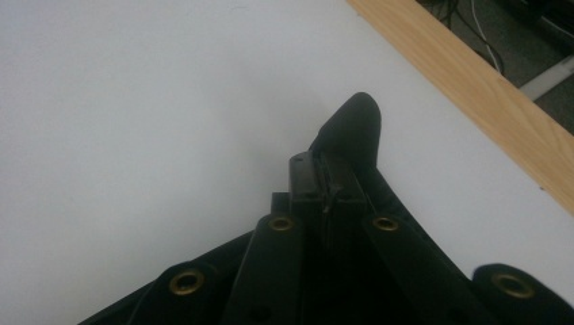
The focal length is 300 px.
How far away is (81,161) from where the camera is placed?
0.171m

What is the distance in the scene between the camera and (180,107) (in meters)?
0.196

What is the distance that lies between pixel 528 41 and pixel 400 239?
1.669 metres

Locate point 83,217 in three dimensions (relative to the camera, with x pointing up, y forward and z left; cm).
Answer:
(-3.0, 15.7, 10.9)

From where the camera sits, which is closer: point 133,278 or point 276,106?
point 133,278

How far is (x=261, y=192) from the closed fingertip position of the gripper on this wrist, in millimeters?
68

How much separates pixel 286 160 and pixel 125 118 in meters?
0.106

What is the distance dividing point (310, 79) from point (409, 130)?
0.082 meters

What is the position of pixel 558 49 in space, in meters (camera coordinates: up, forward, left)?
(0.486, 1.263, -1.172)

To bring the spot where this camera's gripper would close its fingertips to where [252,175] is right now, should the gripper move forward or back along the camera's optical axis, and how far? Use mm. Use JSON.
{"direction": "forward", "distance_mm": 68}

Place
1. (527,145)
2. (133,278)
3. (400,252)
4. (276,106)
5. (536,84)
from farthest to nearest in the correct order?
(536,84), (527,145), (276,106), (133,278), (400,252)

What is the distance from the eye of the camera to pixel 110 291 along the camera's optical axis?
0.469ft

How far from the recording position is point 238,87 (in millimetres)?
210

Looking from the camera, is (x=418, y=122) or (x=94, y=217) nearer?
(x=94, y=217)

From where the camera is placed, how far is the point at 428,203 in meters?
0.191

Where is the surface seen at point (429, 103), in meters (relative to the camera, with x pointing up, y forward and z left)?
(0.046, 0.230, -0.112)

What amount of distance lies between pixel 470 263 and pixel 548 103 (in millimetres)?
1340

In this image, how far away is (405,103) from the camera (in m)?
0.226

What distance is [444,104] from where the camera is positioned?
0.758ft

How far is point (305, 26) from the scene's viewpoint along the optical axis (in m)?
0.247

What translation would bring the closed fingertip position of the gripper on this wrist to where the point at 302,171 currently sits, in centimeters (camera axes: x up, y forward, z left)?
(0.4, -1.6, 0.4)

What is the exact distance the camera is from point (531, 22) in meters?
1.324

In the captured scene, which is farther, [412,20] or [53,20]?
[412,20]

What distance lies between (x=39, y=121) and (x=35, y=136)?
11 millimetres

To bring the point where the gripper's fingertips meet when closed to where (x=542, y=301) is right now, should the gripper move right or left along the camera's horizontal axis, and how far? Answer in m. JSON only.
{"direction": "right", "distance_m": 0.038}

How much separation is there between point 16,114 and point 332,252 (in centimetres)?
21.0

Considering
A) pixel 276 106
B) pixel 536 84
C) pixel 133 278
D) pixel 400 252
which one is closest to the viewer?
pixel 400 252
